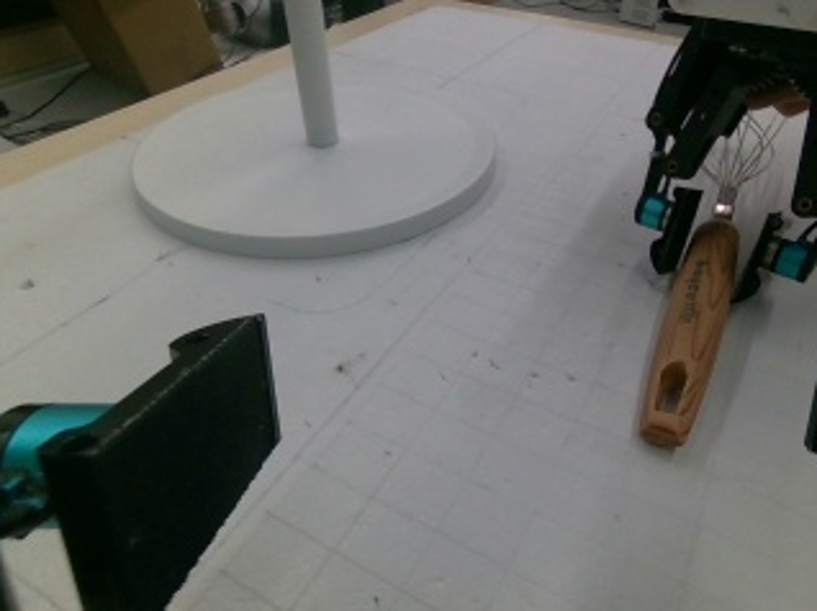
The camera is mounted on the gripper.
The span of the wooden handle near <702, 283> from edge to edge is 2.2cm.
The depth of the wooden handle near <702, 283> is 23.6cm.
